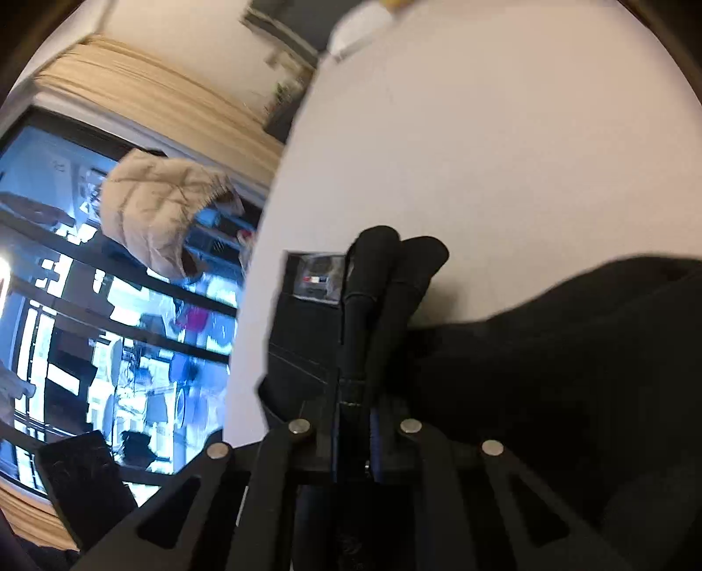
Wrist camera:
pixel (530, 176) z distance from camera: 154 millimetres
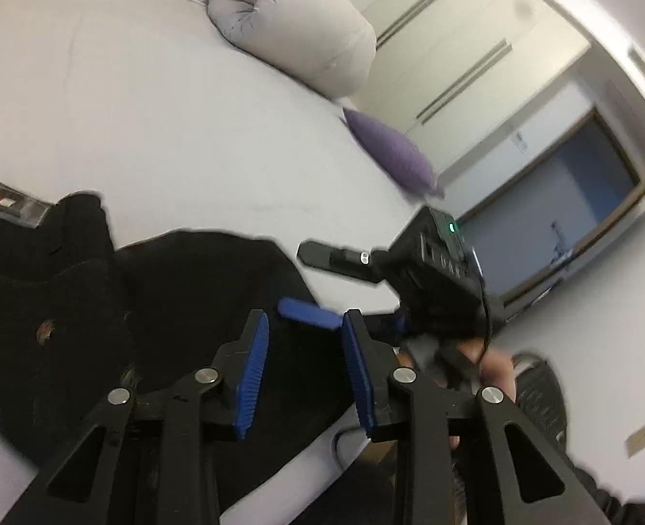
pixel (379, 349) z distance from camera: 104 millimetres
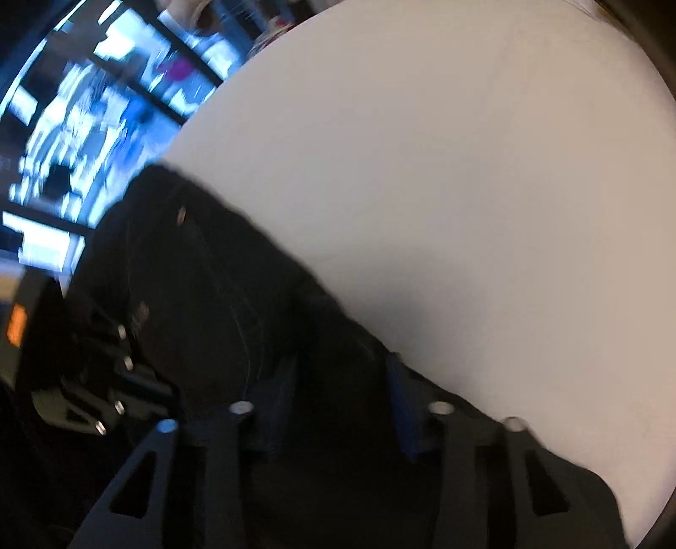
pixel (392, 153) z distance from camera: 166 millimetres
